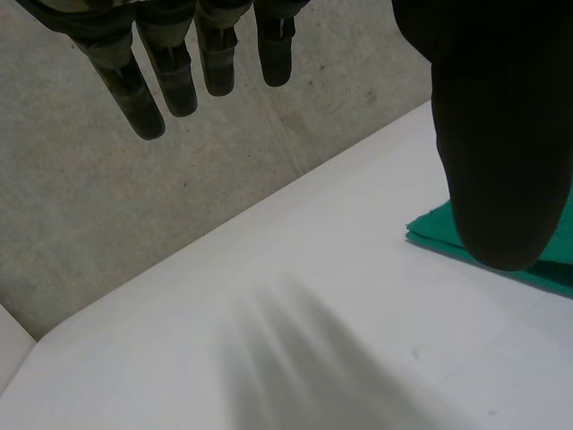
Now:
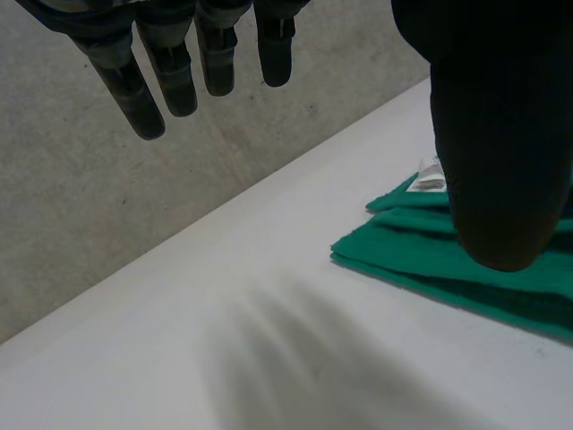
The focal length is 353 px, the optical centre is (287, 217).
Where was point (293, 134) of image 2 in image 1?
[350, 121]
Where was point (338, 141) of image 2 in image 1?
[398, 128]
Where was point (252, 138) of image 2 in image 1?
[310, 124]
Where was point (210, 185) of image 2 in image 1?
[267, 171]
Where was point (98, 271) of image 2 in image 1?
[159, 251]
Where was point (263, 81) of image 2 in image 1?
[322, 67]
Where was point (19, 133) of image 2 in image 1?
[94, 116]
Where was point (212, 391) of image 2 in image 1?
[297, 366]
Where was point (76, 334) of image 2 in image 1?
[145, 308]
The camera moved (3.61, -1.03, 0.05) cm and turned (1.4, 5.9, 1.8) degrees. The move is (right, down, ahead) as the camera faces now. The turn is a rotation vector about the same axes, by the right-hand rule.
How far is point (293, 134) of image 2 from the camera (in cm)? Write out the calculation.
Same point in image 1: (350, 121)
Lens distortion: small
Without the rotation = (350, 121) rotated by (-1.4, -5.9, -1.8) degrees = (310, 130)
Parallax in x = 310 − 293 = 17 px
Pixels from centre = 310 − 287 = 23 px
Depth = (focal length × move right − pixels from centre × move ahead) ÷ parallax = (353 × 3.61 − 23 × 0.05) ÷ 17 = (1274.33 − 1.15) ÷ 17 = 1273.18 ÷ 17 = 74.9 cm
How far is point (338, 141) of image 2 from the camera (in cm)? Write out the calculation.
Same point in image 1: (398, 128)
Lens distortion: small
Without the rotation = (398, 128) rotated by (-1.4, -5.9, -1.8) degrees = (356, 137)
Parallax in x = 356 − 338 = 18 px
Pixels from centre = 356 − 287 = 69 px
Depth = (focal length × move right − pixels from centre × move ahead) ÷ parallax = (353 × 3.61 − 69 × 0.05) ÷ 18 = (1274.33 − 3.45) ÷ 18 = 1270.88 ÷ 18 = 70.6 cm
